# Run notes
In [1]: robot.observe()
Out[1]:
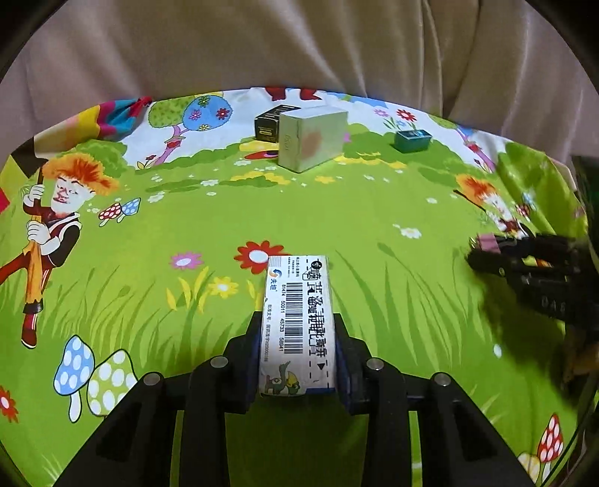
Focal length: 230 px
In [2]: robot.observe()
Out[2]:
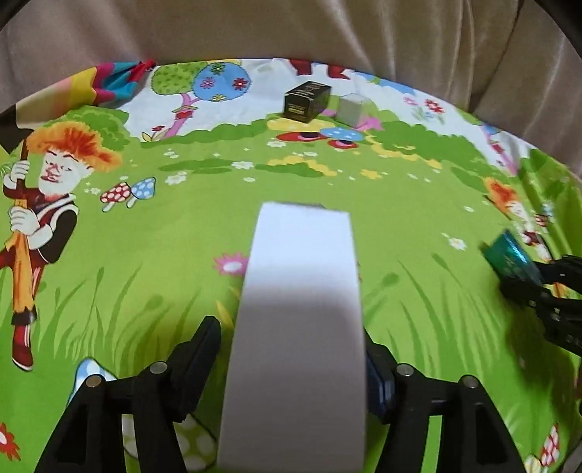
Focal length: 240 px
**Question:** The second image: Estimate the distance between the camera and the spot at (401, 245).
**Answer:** 0.168 m

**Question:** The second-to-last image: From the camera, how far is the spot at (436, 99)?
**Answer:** 0.338 m

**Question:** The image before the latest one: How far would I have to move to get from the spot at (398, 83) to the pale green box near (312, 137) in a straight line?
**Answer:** 0.308 m

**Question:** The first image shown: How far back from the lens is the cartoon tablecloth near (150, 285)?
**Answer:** 0.141 m

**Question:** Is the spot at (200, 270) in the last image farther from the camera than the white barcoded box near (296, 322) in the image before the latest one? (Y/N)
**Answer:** Y

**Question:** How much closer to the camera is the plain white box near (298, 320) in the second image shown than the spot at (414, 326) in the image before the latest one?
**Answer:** 0.045 m

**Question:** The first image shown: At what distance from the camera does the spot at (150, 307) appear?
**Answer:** 0.130 m

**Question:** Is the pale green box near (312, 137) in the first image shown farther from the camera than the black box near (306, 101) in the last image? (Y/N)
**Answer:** N

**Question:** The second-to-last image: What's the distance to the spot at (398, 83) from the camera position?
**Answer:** 0.325 m

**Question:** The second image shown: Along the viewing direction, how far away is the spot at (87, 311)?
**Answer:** 0.111 m

